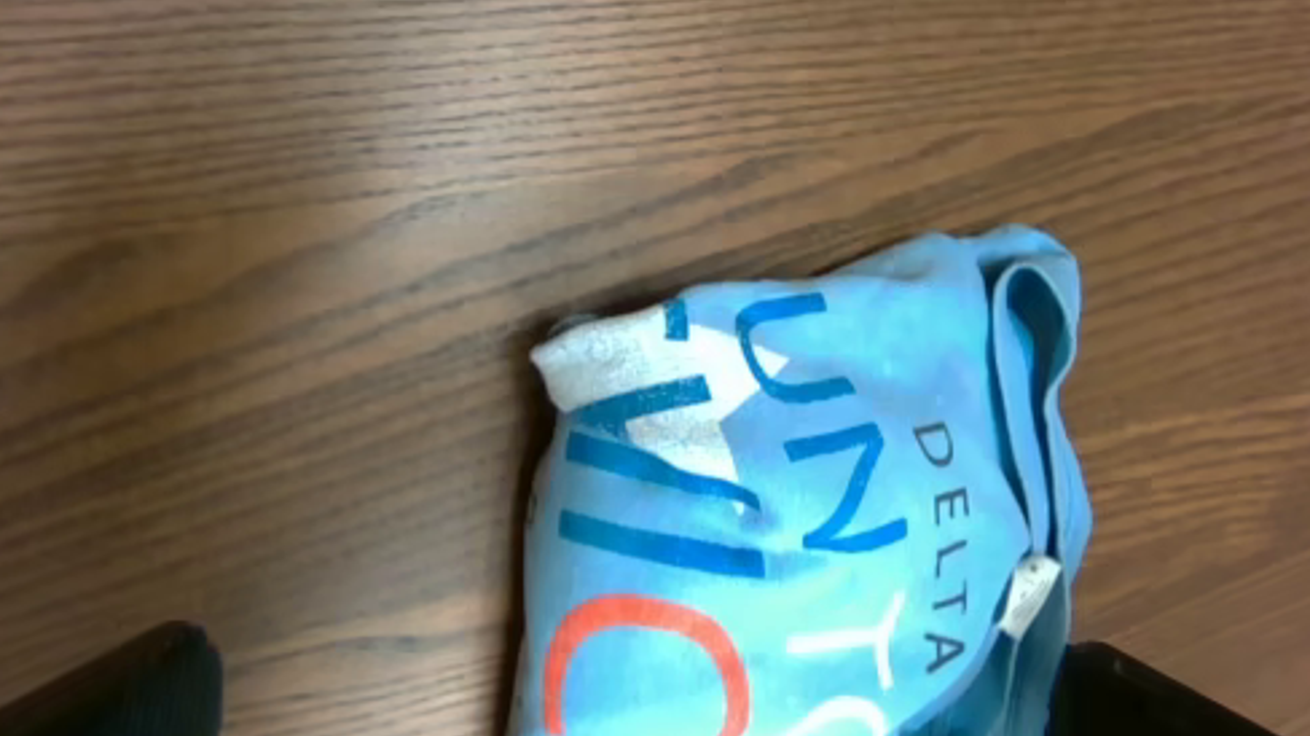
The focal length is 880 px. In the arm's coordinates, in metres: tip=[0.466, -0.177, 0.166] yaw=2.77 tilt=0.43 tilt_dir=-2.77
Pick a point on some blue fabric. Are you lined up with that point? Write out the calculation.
Blue fabric: at (806, 482)
Where the gripper would land: (447, 382)
Error right in the image ≈ 0.082 m
Error up in the image ≈ -0.017 m
Image right, in the arm's axes = (cos(yaw), sin(yaw)) = (cos(2.77), sin(2.77)) = (-0.932, 0.363)
Image up, in the arm's axes = (-sin(yaw), cos(yaw)) = (-0.363, -0.932)
Move = error right · image right + error up · image up = 0.082 · (-0.932, 0.363) + (-0.017) · (-0.363, -0.932) = (-0.070, 0.046) m
Goal = tip + move = (0.466, -0.177) + (-0.070, 0.046) = (0.396, -0.131) m
Distance to move = √((-0.070)² + 0.046²) = 0.084 m
Lined up (within 0.02 m)? 0.084 ≥ 0.02, so no
